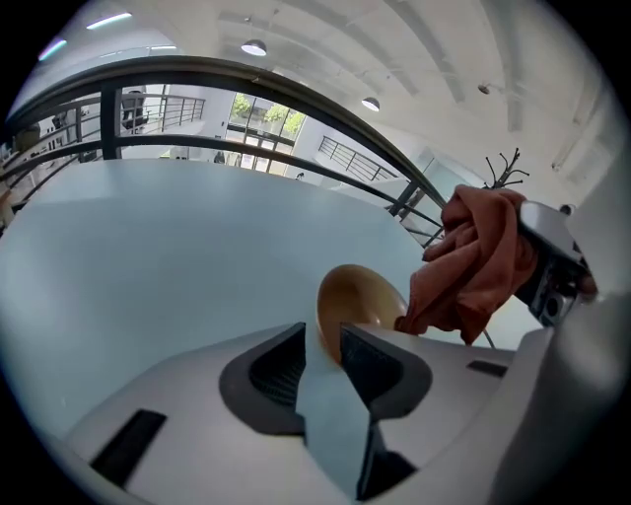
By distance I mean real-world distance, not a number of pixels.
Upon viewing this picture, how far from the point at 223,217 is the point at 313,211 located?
0.202 m

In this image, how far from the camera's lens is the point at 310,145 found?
6.112m

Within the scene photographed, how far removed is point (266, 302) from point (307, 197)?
31.2 cm

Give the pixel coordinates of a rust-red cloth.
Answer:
(476, 261)

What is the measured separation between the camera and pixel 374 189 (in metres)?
0.762

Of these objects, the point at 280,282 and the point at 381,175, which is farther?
the point at 381,175

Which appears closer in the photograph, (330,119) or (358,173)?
(330,119)

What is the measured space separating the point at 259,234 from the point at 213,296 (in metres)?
0.121

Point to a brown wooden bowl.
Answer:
[362,298]

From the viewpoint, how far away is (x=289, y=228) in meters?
0.271

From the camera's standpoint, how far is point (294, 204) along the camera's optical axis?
0.339m

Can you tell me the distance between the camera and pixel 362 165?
16.570ft

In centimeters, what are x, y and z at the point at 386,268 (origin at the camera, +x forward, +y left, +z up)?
(31.9, -15.4, -3.8)

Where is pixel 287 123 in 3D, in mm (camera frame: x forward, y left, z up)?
(5512, 1433, 5881)

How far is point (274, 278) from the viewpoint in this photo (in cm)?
18.7

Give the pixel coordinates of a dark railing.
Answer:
[296, 94]

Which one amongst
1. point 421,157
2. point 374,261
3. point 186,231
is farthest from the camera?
point 421,157

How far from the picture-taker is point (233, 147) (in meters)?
0.379

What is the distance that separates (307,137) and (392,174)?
4.358 metres

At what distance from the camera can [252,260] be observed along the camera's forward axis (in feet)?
0.623
